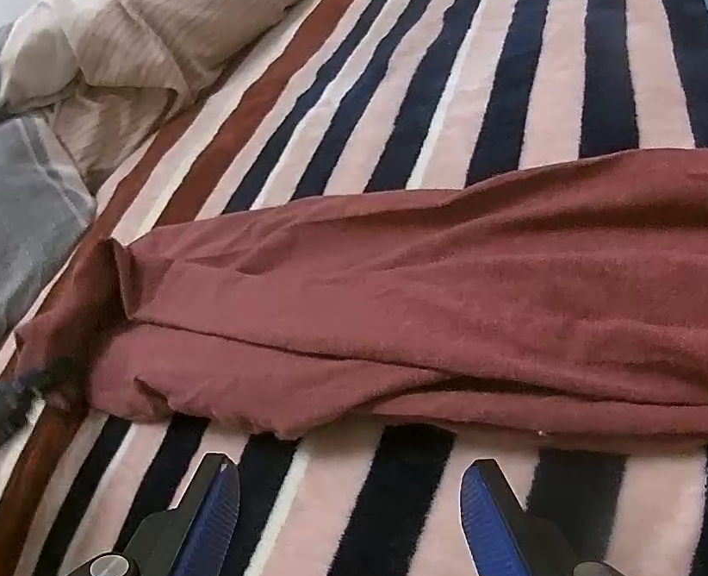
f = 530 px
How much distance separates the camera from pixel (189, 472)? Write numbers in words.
Twenty-five centimetres.
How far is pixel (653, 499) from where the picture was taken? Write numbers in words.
Fourteen centimetres.
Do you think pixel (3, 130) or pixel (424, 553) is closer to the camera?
Pixel (424, 553).
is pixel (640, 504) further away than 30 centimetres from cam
Nope.
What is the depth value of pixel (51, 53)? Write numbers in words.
Fifty-six centimetres.
